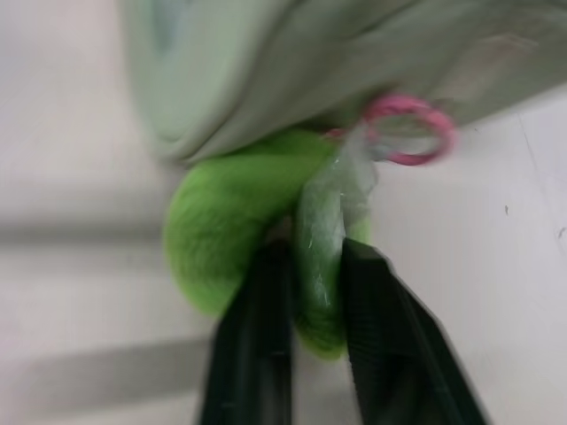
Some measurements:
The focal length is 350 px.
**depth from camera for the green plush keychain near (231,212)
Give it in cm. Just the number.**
8.4

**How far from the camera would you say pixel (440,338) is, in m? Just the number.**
0.066

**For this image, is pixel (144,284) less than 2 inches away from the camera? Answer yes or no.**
No.

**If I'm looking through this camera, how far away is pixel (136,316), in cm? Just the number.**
8.9

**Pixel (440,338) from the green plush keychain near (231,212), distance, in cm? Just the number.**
5.2

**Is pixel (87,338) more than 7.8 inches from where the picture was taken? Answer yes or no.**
No.

